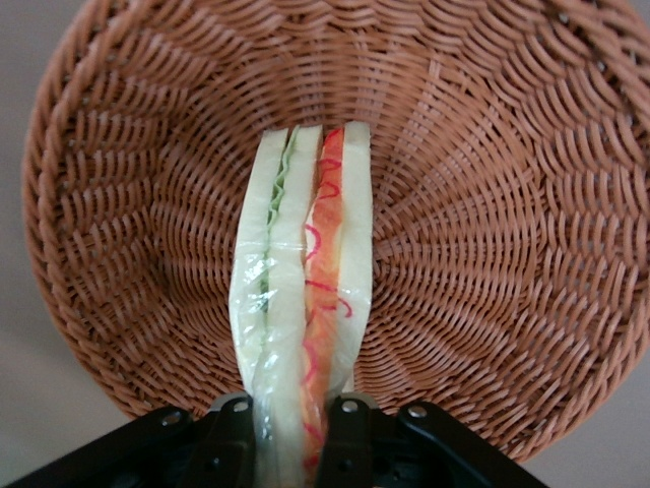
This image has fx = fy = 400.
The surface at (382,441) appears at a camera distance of 0.107 m.
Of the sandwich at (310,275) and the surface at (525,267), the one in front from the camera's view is the sandwich at (310,275).
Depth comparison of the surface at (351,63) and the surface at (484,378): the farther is the surface at (484,378).
